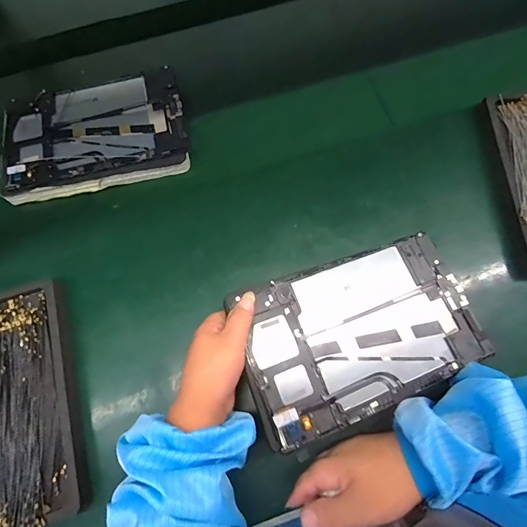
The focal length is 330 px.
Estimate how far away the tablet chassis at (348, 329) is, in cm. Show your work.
Edges: (236, 406), (469, 305)
Real size ≈ 26.0 cm
Apparent size = √((469 - 236)² + (406 - 305)²) = 254 px
Depth = focal length × real size / apparent size = 330 × 26.0 / 254 = 33.8 cm
